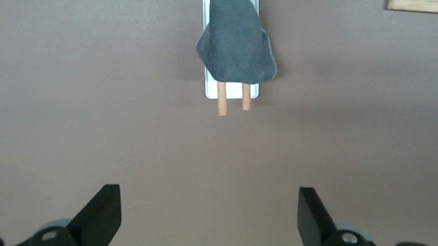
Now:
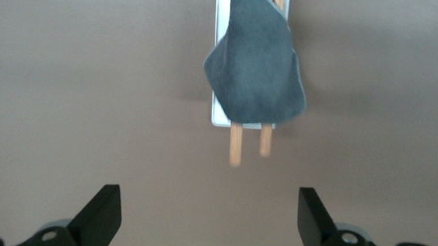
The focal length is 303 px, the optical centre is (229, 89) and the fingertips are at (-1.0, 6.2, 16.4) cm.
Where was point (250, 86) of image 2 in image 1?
[228, 51]
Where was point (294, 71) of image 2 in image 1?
[265, 45]
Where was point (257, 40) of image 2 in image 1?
[231, 16]
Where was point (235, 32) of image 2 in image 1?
[214, 11]
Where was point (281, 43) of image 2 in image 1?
[249, 19]
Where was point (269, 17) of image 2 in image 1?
[238, 0]
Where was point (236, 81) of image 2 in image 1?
[217, 47]
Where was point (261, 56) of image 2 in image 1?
[234, 28]
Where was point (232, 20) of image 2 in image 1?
[211, 3]
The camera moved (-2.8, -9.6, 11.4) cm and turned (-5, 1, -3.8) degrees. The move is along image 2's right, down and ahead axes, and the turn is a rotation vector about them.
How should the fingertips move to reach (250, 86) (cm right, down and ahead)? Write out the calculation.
Match in image 1: (228, 51)
Lens distortion: small
With the camera's turn undone = (228, 51) rotated by (5, -1, 3.8) degrees = (226, 24)
Shift in y = 24 - 86 = -62 px
Pixels from centre = 24 - 89 = -65 px
Depth = (focal length * move down - pixels from centre * move ahead) / shift = (303 * (-9.6) - (-65) * 11.4) / (-62) = (-2908.8 - (-741)) / (-62) = -2167.8 / (-62) = 35.0 cm
Right of the camera = (x - centre x) * depth / focal length = (250 - 229) * 35.0 / 303 = 2.4 cm
Down from the camera = (y - centre y) * depth / focal length = (86 - 89) * 35.0 / 303 = -0.3 cm
From the fingertips = (right, down, depth) - fingertips = (2.4, -0.3, 35.0) - (-1.0, 6.2, 16.4) = (3.4, -6.5, 18.6) cm
Is that point where the fingertips would close? no
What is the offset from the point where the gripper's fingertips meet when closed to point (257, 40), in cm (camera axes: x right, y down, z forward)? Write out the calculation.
Match in image 1: (231, 16)
Lens distortion: small
With the camera's turn undone = (231, 16) rotated by (5, -1, 3.8) degrees = (232, -12)
Shift in y = -12 - 40 = -52 px
Pixels from centre = -12 - 89 = -101 px
Depth = (focal length * move down - pixels from centre * move ahead) / shift = (303 * (-9.6) - (-101) * 11.4) / (-52) = (-2908.8 - (-1151.4)) / (-52) = -1757.4 / (-52) = 33.8 cm
Right of the camera ~ 3.2 cm
Down from the camera ~ -5.6 cm
From the fingertips = (right, down, depth) - fingertips = (3.2, -5.6, 33.8) - (-1.0, 6.2, 16.4) = (4.2, -11.8, 17.4) cm
Is that point where the fingertips would close? no
